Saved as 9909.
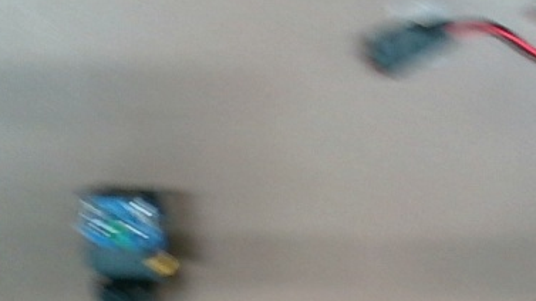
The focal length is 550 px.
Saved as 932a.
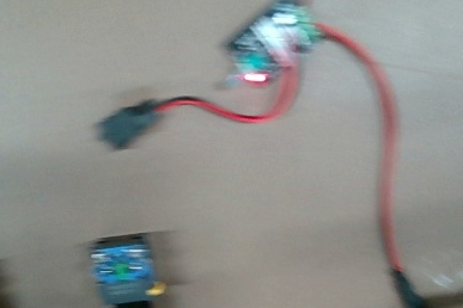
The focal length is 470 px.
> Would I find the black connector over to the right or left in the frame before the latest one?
Right.
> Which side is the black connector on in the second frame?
Left.
